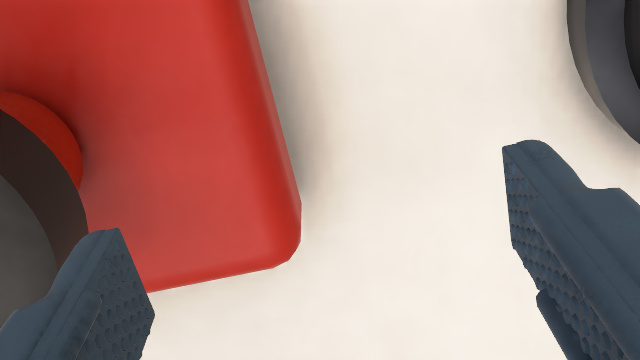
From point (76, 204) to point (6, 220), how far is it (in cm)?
3.0

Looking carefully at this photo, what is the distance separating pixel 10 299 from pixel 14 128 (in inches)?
2.08

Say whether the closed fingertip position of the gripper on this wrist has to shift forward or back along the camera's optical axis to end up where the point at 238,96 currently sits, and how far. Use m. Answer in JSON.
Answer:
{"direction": "forward", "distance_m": 0.103}

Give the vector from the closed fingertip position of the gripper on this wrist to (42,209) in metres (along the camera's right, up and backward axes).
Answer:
(-0.083, 0.005, -0.029)

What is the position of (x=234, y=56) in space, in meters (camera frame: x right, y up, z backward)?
(-0.035, 0.051, -0.251)

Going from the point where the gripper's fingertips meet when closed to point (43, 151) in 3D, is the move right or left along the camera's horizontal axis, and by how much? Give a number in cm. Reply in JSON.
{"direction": "left", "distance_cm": 8.8}

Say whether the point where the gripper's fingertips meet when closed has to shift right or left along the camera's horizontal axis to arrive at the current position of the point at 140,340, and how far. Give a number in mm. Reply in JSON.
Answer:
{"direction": "left", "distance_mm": 43}

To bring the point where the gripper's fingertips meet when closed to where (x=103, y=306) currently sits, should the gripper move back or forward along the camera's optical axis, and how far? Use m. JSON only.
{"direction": "back", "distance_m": 0.020}

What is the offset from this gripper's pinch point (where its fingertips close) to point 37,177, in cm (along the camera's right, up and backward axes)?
(-8.6, 1.5, -3.3)

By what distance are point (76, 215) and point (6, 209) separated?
30 mm

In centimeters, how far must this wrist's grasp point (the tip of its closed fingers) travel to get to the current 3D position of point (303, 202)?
19.0

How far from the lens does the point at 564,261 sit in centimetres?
10.3

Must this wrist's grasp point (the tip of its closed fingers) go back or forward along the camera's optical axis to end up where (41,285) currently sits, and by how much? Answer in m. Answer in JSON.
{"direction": "forward", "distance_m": 0.032}

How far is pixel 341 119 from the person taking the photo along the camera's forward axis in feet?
1.06

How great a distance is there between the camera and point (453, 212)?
0.35m

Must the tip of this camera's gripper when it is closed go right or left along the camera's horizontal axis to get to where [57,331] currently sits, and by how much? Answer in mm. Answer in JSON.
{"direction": "left", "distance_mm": 49}

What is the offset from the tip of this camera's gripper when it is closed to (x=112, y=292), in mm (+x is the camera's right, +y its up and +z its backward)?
(-47, -12, 15)

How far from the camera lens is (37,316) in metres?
0.12

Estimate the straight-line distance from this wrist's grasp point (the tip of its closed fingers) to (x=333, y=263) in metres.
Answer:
0.21

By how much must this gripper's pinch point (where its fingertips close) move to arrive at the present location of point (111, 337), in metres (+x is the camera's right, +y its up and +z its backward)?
(-0.045, -0.021, 0.020)
